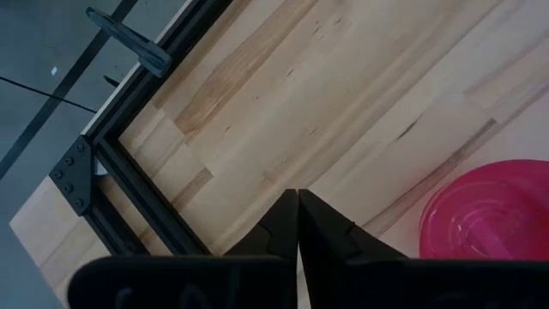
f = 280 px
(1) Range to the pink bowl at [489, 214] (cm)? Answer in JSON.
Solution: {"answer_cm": 21.4}
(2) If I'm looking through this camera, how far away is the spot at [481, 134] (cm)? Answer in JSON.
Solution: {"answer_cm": 21.7}
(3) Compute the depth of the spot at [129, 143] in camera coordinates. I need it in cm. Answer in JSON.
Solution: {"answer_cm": 29.9}
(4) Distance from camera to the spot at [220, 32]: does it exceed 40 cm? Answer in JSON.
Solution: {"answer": false}
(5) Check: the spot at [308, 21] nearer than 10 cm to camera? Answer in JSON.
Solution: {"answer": false}
